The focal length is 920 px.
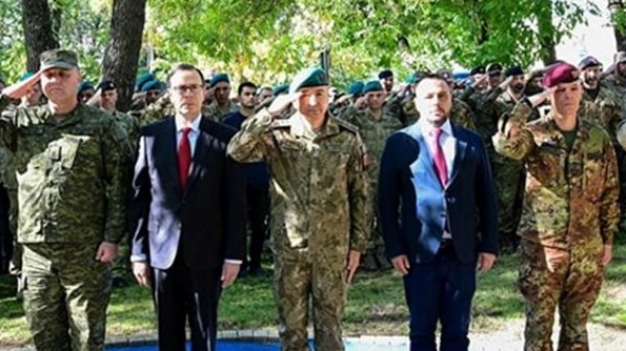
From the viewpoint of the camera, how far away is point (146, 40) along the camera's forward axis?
1027 inches

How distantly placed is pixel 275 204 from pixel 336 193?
342mm

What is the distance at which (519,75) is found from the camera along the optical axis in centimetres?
950

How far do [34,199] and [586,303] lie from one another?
10.1 ft

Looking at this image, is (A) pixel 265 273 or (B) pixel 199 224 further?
(A) pixel 265 273

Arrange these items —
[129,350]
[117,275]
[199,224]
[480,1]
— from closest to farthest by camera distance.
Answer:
[199,224] < [129,350] < [117,275] < [480,1]

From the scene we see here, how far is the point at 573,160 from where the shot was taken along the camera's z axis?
16.6 ft

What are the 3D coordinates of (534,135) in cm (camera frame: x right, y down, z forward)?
(121, -22, 503)

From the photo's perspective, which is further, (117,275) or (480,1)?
(480,1)

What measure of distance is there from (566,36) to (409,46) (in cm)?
294

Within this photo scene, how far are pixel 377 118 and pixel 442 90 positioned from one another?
184 inches

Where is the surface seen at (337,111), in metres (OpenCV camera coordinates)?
(0.25, -0.68, 9.66)

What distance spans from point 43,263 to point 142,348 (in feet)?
6.76

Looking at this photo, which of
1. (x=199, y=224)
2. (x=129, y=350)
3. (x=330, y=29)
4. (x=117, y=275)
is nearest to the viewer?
(x=199, y=224)

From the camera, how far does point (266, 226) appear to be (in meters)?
9.63

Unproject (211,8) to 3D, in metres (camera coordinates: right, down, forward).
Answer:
(-2.04, -3.37, 18.27)

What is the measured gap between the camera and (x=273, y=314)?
763 centimetres

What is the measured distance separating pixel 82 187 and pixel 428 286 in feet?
6.39

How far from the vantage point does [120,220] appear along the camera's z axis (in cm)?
495

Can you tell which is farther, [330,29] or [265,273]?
[330,29]

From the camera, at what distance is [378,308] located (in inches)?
310

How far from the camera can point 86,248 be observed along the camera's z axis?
491 centimetres

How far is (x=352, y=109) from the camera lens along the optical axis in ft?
31.2
